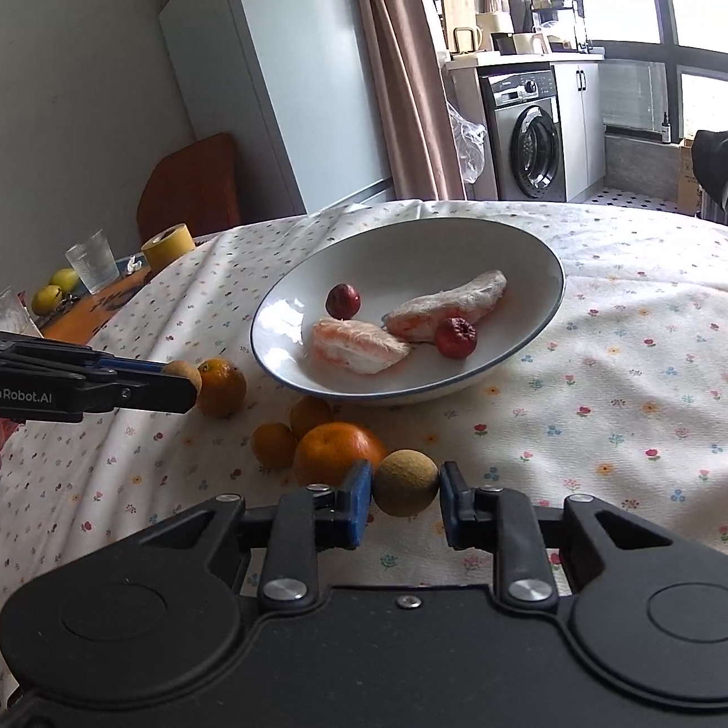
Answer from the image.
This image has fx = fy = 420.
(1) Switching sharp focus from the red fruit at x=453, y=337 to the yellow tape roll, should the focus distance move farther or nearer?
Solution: Farther
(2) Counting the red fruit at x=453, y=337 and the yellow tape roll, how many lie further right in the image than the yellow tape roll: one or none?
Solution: One
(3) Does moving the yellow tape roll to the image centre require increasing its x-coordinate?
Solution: Yes
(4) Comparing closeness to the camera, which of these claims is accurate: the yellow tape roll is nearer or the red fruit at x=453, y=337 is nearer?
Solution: The red fruit is nearer
